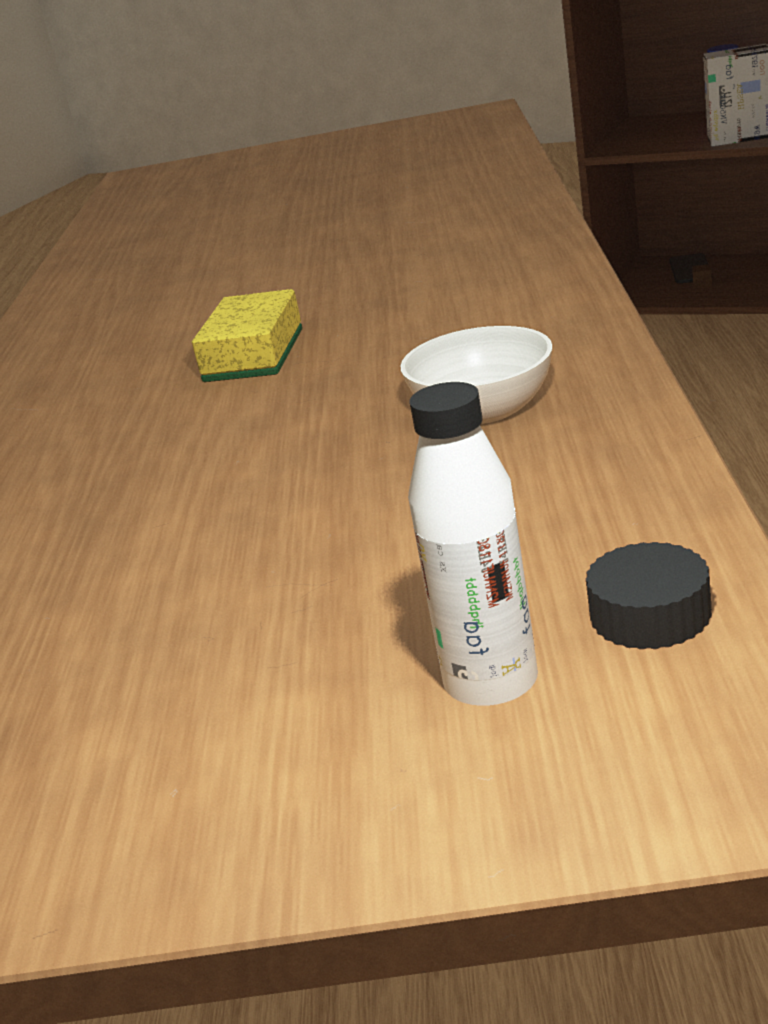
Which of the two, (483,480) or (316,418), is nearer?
(483,480)

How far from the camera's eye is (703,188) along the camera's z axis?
2785 mm

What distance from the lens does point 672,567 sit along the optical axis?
624 millimetres

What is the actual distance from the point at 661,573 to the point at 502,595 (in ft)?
0.323

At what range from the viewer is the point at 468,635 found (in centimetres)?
57.5

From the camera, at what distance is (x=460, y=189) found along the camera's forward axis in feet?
4.610

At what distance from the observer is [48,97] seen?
4.714m

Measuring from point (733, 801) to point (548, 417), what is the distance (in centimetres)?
38.9

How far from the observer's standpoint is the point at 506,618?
57.4 centimetres

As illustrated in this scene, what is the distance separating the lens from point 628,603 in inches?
23.75

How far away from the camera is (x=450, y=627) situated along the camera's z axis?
578 millimetres

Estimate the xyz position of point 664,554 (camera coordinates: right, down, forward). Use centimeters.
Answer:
(14.1, 2.1, 63.5)

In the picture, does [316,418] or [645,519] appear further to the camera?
[316,418]

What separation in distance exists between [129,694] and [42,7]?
4.577 meters

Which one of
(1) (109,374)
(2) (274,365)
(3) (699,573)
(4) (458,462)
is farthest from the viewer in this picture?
(1) (109,374)

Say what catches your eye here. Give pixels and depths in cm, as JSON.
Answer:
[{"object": "sponge", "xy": [248, 336], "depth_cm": 99.7}, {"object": "cap", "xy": [649, 595], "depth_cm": 60.6}]

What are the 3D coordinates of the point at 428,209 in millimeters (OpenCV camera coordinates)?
(48, -324, 1357)

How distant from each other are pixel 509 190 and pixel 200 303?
37.8cm
